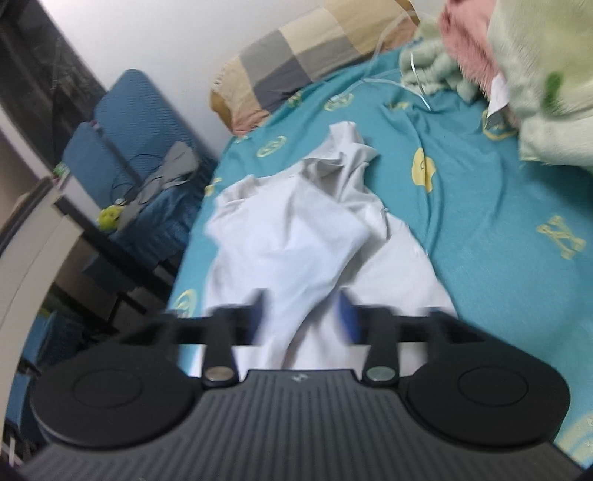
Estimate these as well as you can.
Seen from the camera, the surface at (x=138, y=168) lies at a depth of 1150 mm.
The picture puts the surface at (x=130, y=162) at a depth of 1132 mm.
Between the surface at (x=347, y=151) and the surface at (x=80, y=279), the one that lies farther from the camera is the surface at (x=80, y=279).
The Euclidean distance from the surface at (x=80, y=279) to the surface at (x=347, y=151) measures 1587 mm.
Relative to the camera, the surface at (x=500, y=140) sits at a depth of 285 mm.
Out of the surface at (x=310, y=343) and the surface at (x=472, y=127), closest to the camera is the surface at (x=310, y=343).
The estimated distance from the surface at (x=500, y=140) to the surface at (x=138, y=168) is 1378 mm.
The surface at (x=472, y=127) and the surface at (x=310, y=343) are 366 mm apart.
